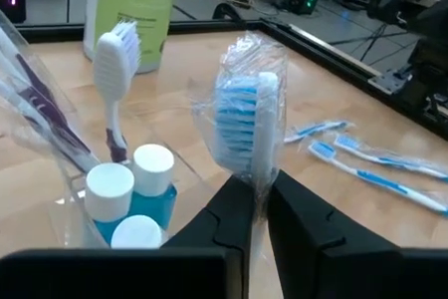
If one sentence says the blue-and-white toothbrush near (345, 143) is not left of centre and another says the blue-and-white toothbrush near (345, 143) is not right of centre, which sentence is wrong, the second or the first?
the second
Swiping on a touchscreen showing this image from the round white cap near (109, 178) straight over to the blue-and-white toothbrush near (345, 143), would the swipe go right or left?
right
Splitting the image down the middle, would the right piece hold more or less of the round white cap near (109, 178) than the left piece?
less
